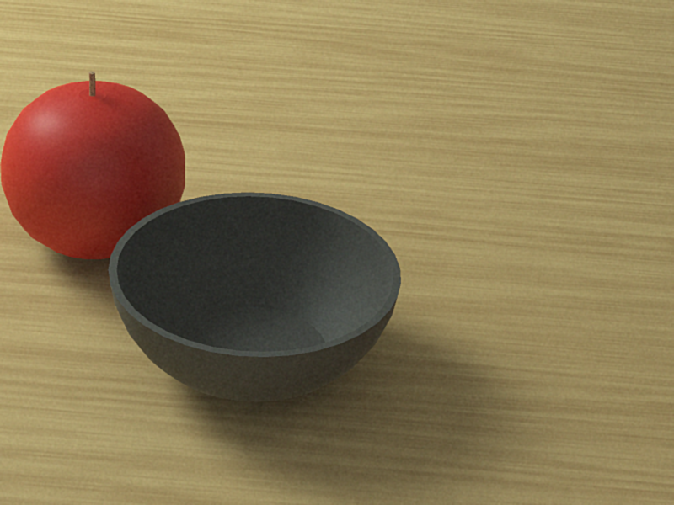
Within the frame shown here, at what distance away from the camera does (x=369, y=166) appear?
0.834m

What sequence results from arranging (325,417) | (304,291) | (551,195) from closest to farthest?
1. (325,417)
2. (304,291)
3. (551,195)

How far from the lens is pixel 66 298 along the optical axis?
0.734 m

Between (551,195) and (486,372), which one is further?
(551,195)

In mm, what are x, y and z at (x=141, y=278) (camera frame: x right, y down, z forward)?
(-75, 10, 706)

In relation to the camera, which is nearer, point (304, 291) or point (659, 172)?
point (304, 291)

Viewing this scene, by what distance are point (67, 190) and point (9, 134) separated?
4.2 cm

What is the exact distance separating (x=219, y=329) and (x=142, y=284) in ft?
0.116

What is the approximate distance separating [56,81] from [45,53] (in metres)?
0.029

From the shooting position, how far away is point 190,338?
70.9 centimetres

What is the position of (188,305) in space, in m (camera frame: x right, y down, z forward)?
(-0.058, 0.021, 0.720)

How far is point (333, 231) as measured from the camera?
723 mm

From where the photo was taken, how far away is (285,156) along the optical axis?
32.94 inches

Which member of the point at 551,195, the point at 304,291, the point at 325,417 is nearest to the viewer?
the point at 325,417

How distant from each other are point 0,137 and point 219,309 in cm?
17.1

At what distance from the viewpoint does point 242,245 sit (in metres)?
0.732

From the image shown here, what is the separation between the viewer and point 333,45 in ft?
3.060

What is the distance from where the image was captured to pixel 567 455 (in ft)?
2.198

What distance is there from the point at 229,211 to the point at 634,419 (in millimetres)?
178

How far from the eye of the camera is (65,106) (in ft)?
2.382

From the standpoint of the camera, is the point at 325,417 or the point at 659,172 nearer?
the point at 325,417

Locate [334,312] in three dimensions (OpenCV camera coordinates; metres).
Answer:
(-0.001, 0.024, 0.718)
